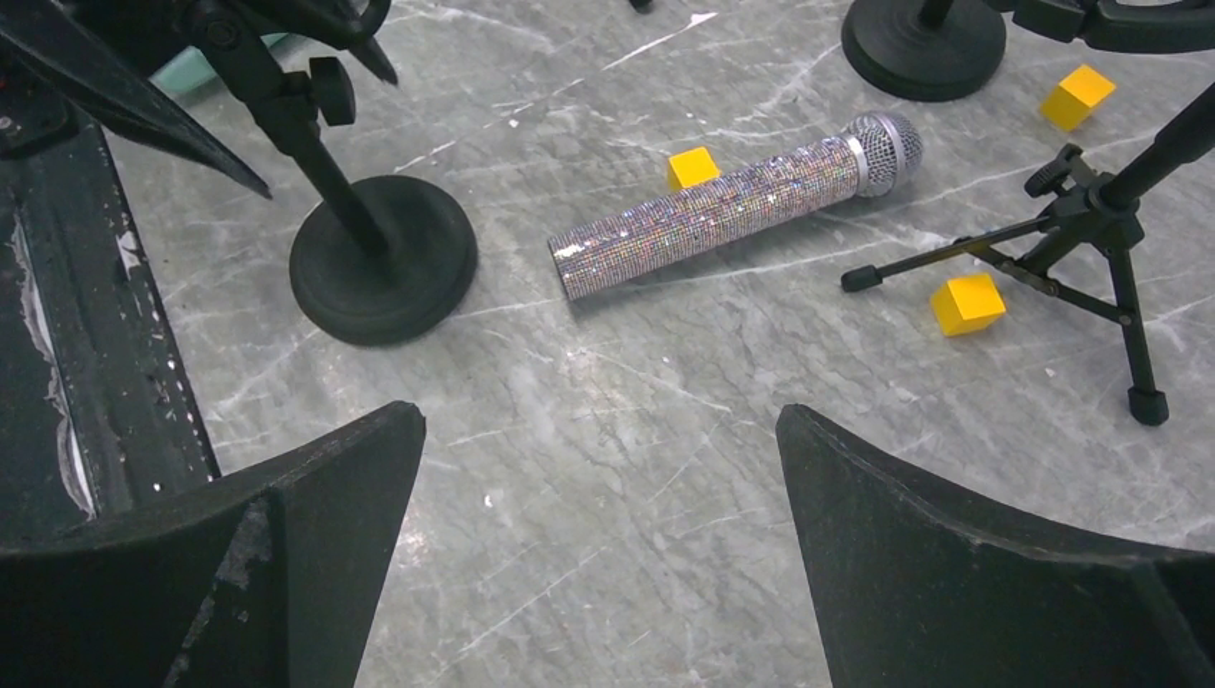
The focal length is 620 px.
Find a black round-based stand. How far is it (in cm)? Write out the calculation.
Pixel: (373, 297)
Endpoints: (304, 313), (461, 210)
Size in the image = sqrt((461 - 304)^2 + (313 - 210)^2) = 188 px
Actual size ≈ 11.3 cm
Distance = focal length * actual size / size in the image = 620 * 11.3 / 188 = 37.3 cm
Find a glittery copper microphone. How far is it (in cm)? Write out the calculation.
Pixel: (858, 164)
Endpoints: (561, 278), (919, 136)
Size in the image = sqrt((919 - 561)^2 + (278 - 136)^2) = 385 px
Actual size ≈ 22.4 cm
Distance = focal length * actual size / size in the image = 620 * 22.4 / 385 = 36.1 cm
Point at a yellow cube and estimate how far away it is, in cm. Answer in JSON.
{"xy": [1086, 86], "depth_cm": 39.3}
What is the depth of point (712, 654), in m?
0.31
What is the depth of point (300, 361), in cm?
37.3
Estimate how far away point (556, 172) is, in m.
0.41
